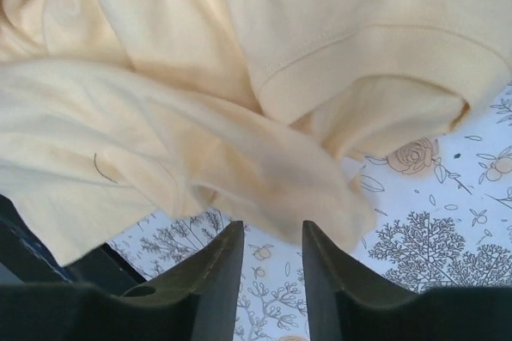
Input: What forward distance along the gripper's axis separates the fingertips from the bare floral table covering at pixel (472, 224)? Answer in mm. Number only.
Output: 35
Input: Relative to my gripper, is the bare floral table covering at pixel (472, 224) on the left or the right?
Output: right
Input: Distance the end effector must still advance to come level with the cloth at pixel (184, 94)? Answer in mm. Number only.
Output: 67
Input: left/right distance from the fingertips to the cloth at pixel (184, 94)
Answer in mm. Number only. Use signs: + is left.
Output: 46
